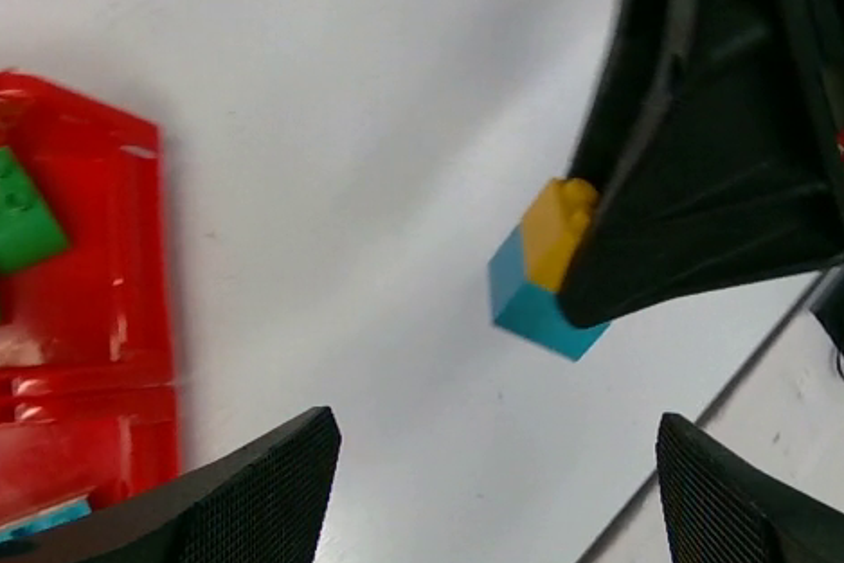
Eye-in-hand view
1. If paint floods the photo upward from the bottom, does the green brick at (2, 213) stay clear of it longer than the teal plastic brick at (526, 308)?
yes
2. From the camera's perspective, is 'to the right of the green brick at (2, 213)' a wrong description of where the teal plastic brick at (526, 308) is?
no
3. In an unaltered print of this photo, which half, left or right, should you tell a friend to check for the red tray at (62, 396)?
left
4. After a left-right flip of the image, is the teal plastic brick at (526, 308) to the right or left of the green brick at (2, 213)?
left
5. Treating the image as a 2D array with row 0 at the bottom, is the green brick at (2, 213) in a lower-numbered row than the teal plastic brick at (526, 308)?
no
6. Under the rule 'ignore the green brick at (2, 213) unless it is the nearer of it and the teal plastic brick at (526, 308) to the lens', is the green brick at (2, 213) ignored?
yes
